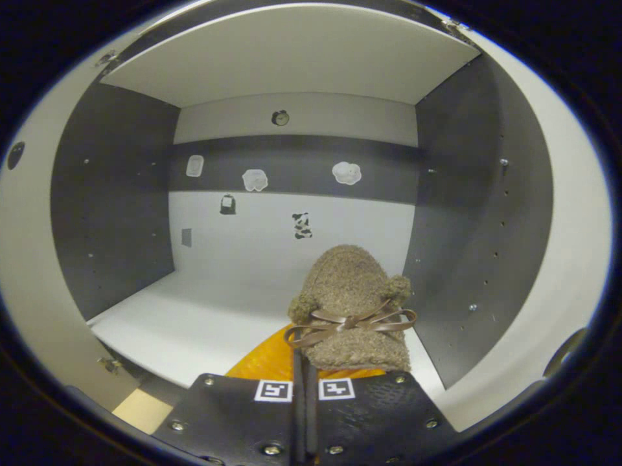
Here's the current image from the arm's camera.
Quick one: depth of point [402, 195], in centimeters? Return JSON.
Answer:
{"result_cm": 33.9}
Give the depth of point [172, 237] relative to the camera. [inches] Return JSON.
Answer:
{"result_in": 15.4}
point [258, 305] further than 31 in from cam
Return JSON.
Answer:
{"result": false}
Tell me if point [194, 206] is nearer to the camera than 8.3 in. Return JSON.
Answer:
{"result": false}
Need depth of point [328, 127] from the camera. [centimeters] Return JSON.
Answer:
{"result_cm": 32.5}
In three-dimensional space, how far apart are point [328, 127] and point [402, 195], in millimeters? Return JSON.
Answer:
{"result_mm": 188}
